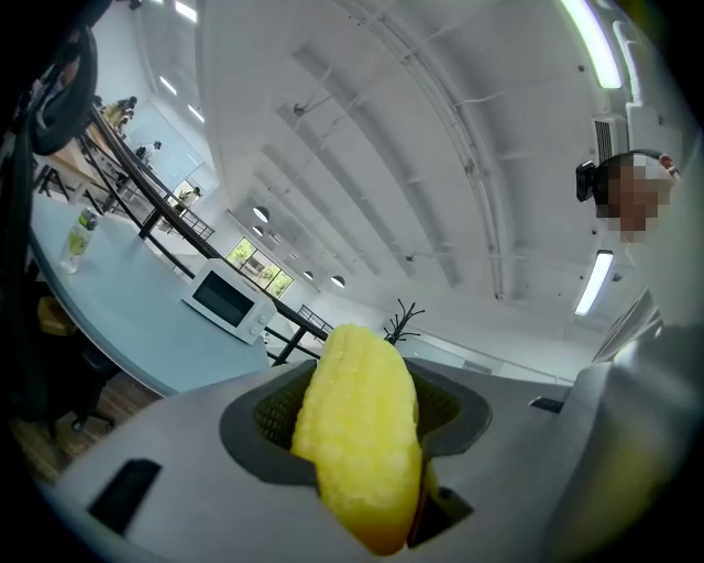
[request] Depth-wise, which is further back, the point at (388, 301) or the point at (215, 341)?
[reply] the point at (388, 301)
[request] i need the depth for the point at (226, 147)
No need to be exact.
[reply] 2.5 m
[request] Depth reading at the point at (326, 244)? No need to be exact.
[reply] 6.4 m
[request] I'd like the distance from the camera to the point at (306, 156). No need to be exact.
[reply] 3.4 m
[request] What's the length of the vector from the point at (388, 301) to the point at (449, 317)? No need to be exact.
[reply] 2.1 m
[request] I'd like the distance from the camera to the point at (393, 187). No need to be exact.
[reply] 2.9 m
